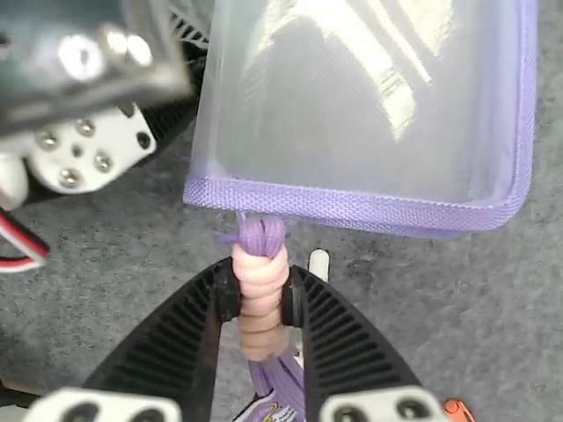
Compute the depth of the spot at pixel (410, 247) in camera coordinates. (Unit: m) 0.24 meters
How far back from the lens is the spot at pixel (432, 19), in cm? 20 centimeters
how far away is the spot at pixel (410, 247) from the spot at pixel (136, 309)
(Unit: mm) 165 millimeters
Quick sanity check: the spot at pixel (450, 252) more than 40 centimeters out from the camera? no
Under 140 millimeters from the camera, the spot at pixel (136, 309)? no
